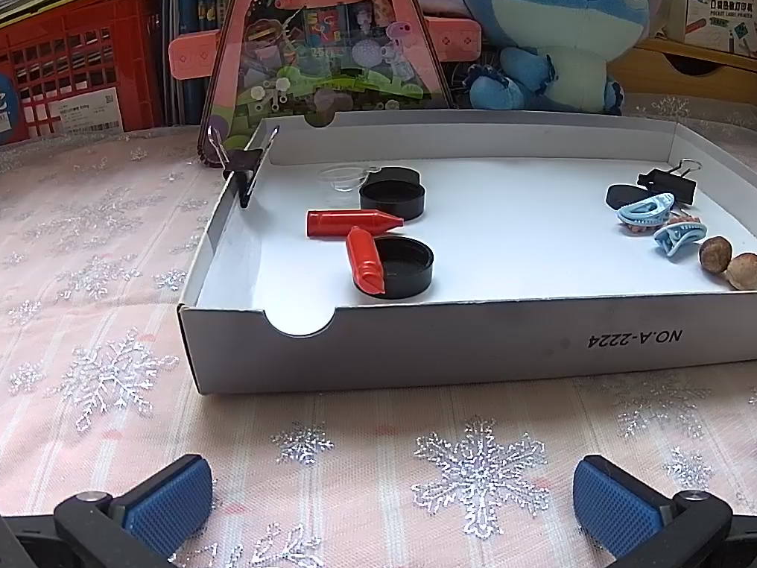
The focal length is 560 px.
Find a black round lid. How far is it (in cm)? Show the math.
Position in the image: (393, 188)
Endpoints: (363, 182), (424, 199)
Span in pixels = sqrt((424 - 363)**2 + (199 - 182)**2) = 63 px
True span ~ 3.4 cm
Distance from the camera = focal length * true span / span in pixels = 560 * 3.4 / 63 = 30.2 cm
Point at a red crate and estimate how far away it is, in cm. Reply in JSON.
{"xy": [94, 43], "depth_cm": 37.4}
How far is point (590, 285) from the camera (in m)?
0.237
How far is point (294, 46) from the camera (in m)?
0.344
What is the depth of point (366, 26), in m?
0.341
